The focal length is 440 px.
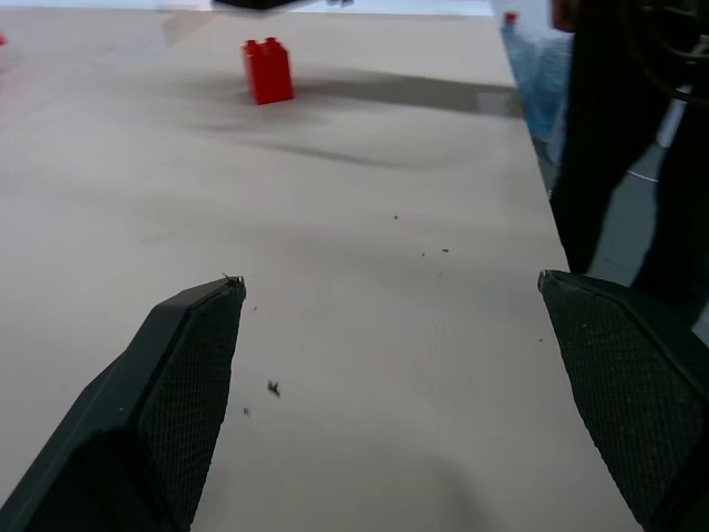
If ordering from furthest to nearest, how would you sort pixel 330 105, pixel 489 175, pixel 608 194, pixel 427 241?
pixel 608 194 > pixel 330 105 > pixel 489 175 > pixel 427 241

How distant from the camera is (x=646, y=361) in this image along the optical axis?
0.07 meters

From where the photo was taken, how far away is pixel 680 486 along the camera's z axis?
0.06 metres

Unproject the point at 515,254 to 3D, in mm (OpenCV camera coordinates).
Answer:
(81, -6, 218)

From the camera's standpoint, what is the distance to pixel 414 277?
8.05 inches

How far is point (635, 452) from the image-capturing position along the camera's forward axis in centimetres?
6.9

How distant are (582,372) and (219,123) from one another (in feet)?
1.05

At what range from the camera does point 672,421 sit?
6.1 cm

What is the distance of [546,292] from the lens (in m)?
0.10

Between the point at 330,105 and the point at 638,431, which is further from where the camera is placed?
the point at 330,105

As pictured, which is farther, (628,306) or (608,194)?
(608,194)

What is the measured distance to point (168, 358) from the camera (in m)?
0.07

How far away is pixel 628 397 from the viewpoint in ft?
0.23

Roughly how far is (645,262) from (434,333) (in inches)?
35.85

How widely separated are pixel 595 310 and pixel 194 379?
2.85 inches

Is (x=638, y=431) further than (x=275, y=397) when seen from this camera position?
No

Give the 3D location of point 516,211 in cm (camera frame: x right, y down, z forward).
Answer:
(9.2, -3.2, 24.7)

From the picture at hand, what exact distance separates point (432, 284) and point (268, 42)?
24.6 cm

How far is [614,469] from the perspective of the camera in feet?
0.24

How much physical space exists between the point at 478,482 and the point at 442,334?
60 millimetres

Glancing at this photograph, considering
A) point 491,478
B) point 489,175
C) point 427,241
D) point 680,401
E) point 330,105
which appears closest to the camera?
point 680,401

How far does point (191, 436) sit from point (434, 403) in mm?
102

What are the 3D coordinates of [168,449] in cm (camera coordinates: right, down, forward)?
(-2.7, 2.7, 6.3)
